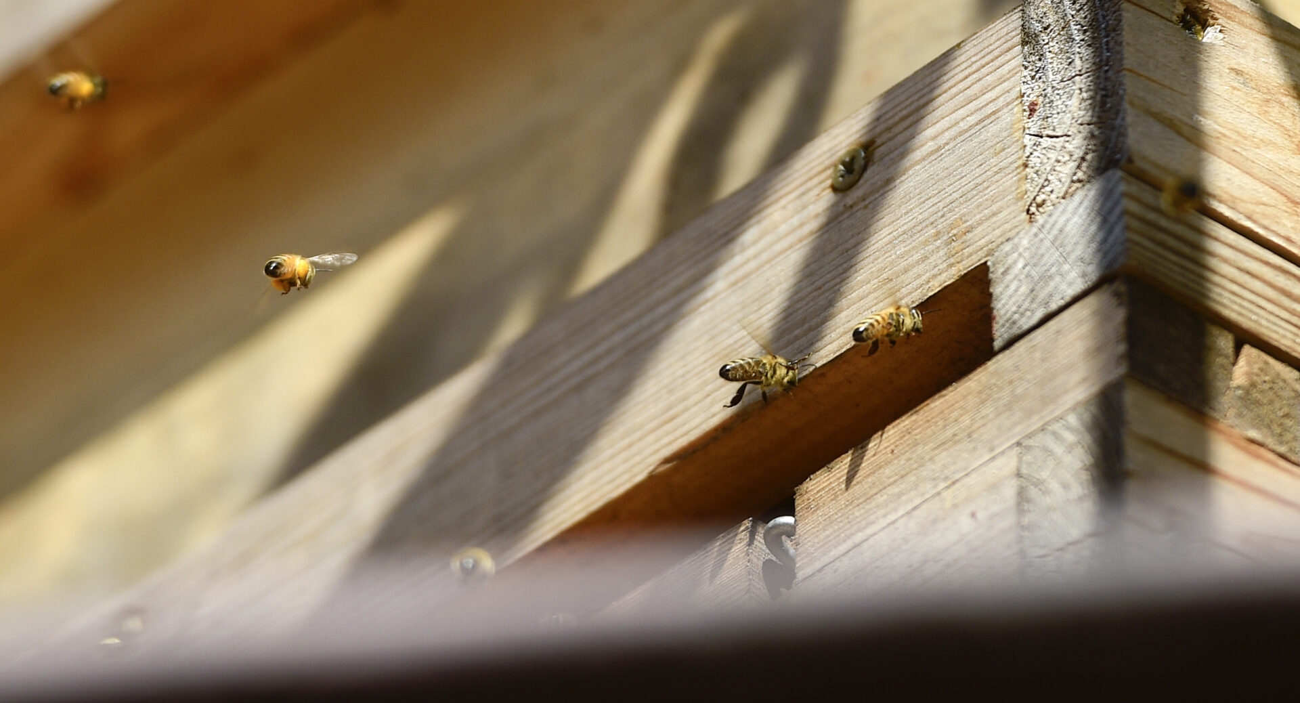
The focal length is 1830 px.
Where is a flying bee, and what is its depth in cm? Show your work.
Pixel: (762, 373)
Edges: (723, 378), (815, 364)
Size in the image = √((815 − 723)² + (378 − 364)²) = 93 px
Real size ≈ 1.2 cm
Depth = focal length × real size ÷ size in the image = 1830 × 1.2 ÷ 93 = 23.6 cm
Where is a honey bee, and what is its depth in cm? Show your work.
Pixel: (302, 269)
Edges: (267, 274), (355, 256)
Size in the image = √((355 − 267)² + (274 − 256)²) = 90 px
Real size ≈ 1.8 cm
Depth = focal length × real size ÷ size in the image = 1830 × 1.8 ÷ 90 = 36.6 cm
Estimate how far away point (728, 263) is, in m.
0.254
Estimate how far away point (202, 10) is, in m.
0.397
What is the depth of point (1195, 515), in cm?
18.9
